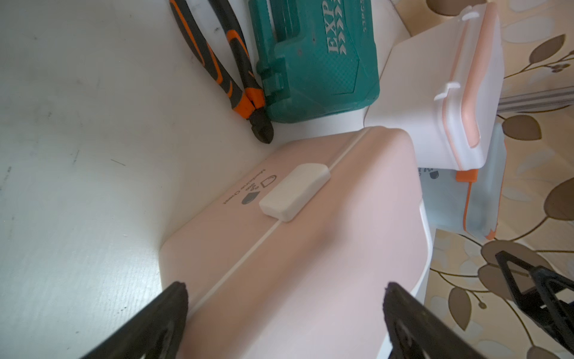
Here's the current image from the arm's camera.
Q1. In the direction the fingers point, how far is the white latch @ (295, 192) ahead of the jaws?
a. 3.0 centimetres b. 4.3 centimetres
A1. b.

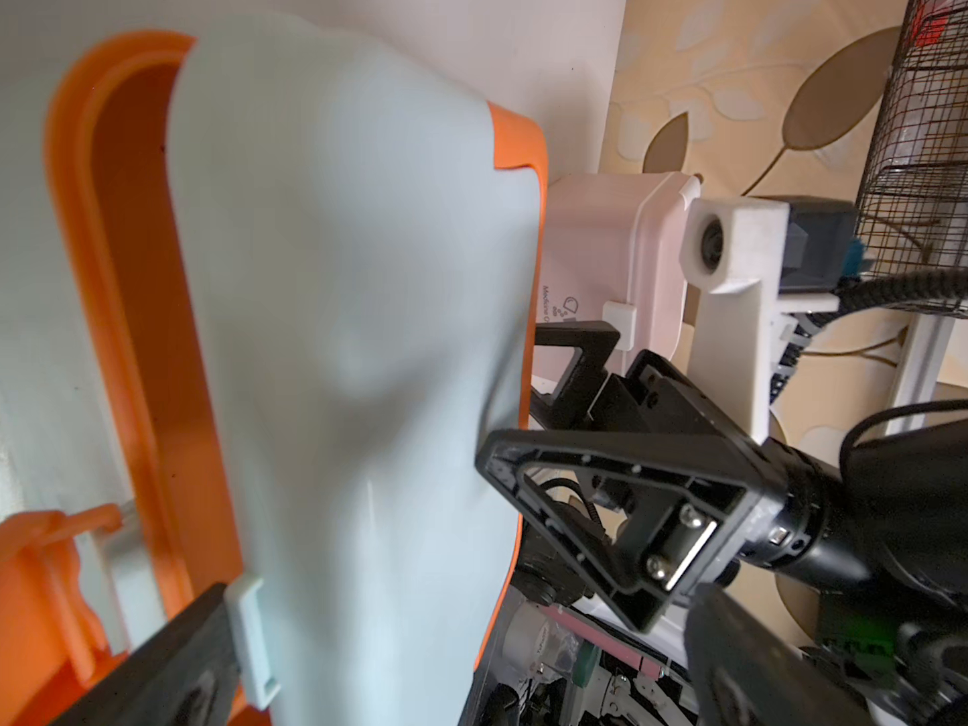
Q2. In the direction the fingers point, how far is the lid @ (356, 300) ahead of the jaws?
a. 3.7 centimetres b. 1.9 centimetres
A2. b.

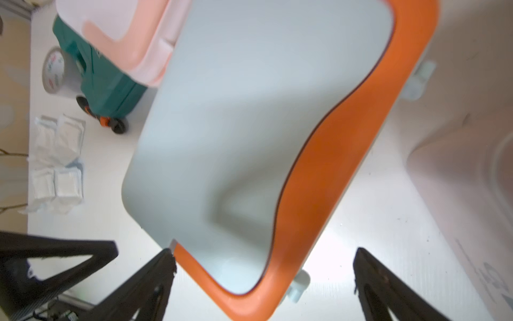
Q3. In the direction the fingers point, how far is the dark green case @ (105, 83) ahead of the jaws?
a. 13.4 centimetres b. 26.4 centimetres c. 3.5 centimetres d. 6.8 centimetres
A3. b.

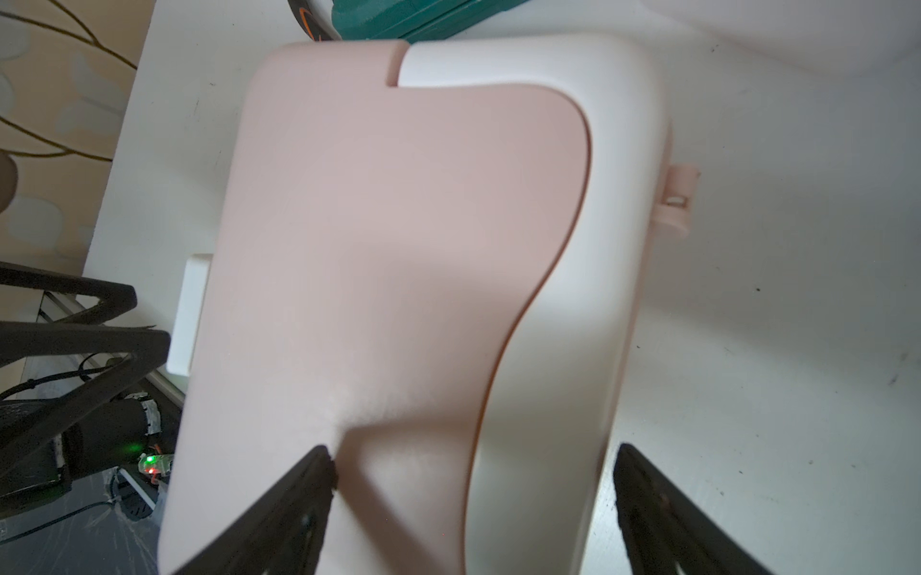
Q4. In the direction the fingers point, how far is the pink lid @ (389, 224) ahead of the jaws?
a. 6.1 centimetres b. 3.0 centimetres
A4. b.

